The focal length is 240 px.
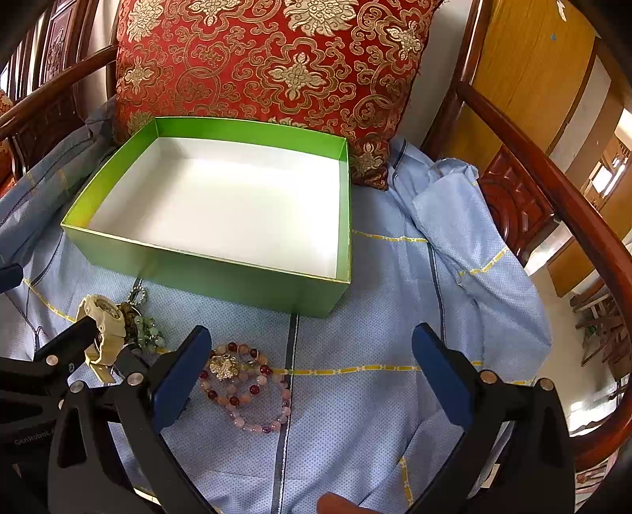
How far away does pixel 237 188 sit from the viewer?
0.284 m

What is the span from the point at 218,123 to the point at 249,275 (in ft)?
0.713

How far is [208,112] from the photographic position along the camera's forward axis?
0.243 m

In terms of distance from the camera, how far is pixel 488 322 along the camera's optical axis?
0.676ft

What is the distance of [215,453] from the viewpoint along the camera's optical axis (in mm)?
127

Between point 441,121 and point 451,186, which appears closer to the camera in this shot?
point 451,186

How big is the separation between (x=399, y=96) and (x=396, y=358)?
0.969 ft

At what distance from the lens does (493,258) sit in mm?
199

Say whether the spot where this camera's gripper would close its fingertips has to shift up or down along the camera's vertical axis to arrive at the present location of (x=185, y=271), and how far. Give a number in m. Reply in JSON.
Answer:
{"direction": "up", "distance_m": 0.026}

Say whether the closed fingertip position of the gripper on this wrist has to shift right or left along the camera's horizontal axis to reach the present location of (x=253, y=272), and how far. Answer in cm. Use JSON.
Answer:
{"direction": "left", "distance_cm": 4.0}

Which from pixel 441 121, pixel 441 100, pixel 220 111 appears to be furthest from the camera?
pixel 441 100

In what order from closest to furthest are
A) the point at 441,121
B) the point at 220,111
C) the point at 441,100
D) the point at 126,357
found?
the point at 126,357 < the point at 220,111 < the point at 441,121 < the point at 441,100

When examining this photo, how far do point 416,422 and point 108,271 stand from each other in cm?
33.3

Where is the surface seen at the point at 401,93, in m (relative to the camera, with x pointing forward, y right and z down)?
(0.234, 0.108, -0.202)

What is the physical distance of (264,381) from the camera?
166 mm

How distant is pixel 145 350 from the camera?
0.514 feet

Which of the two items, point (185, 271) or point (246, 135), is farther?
point (246, 135)

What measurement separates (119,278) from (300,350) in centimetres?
19.5

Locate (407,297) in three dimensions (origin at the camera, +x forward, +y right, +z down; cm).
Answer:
(24.0, 10.0, 4.2)

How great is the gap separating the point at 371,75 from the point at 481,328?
29.8 cm

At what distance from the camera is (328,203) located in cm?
29.6

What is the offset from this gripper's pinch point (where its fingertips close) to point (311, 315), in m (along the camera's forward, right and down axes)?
(0.081, -0.003, 0.015)

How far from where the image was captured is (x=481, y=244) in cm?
21.5

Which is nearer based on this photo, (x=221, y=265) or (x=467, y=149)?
(x=221, y=265)

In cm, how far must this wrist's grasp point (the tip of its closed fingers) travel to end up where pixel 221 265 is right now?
7.4

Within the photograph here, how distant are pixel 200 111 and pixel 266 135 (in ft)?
0.311

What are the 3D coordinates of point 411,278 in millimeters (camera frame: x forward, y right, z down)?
(255, 109, 23)
